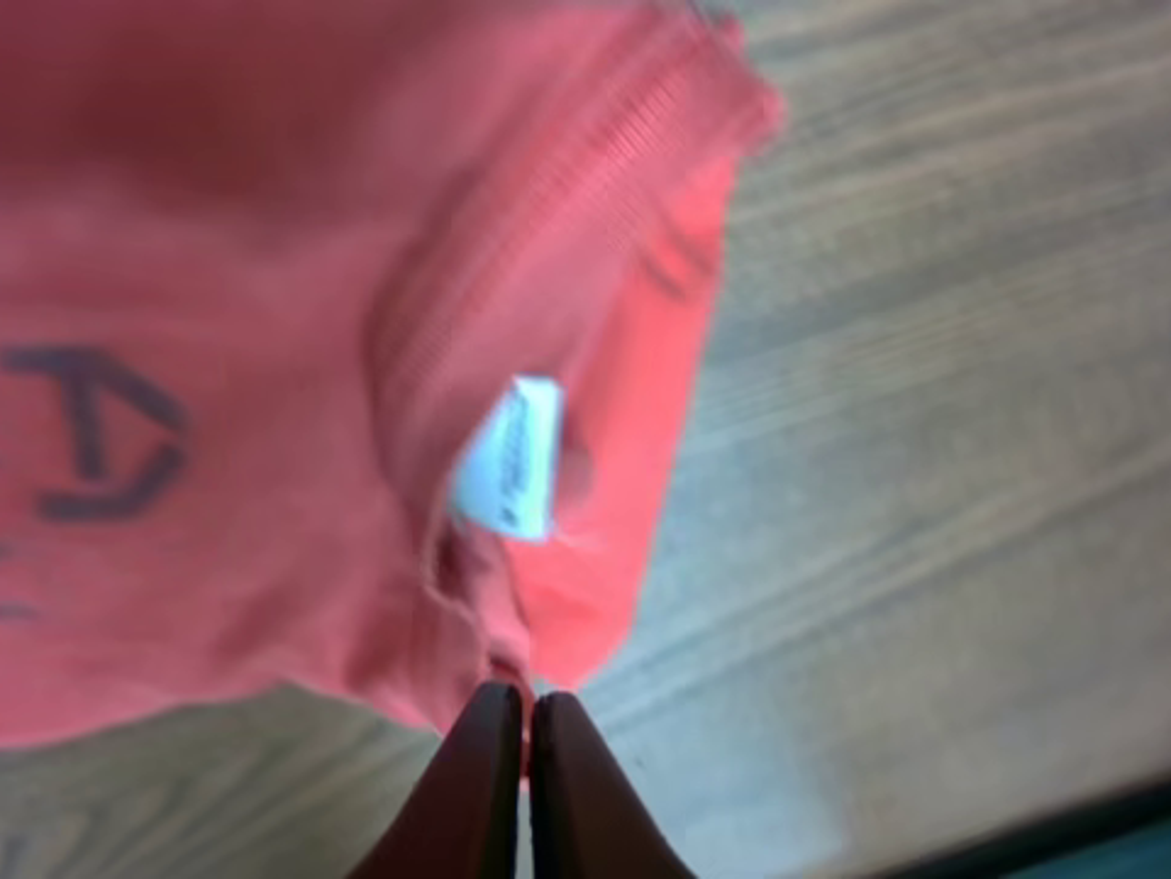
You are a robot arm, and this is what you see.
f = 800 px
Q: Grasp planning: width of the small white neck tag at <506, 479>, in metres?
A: ~0.017 metres
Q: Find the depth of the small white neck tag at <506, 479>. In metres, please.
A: ~0.146 metres
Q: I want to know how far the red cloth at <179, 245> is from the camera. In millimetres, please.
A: ~129 millimetres
